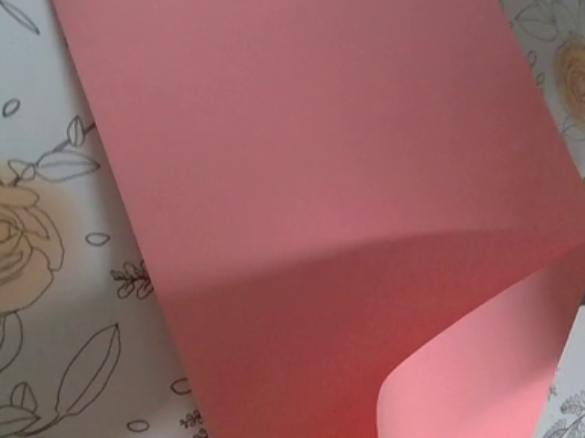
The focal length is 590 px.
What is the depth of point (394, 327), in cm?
13.1
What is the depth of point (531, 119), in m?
0.142
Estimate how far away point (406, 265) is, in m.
0.133
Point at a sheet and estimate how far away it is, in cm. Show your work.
Position in the image: (316, 192)
Edge pixels: (148, 267), (553, 121)
Size in the image = sqrt((553 - 148)^2 + (267 - 121)^2) = 431 px
Physical size: about 10.0 cm
Depth = focal length * physical size / size in the image = 590 * 10.0 / 431 = 13.7 cm
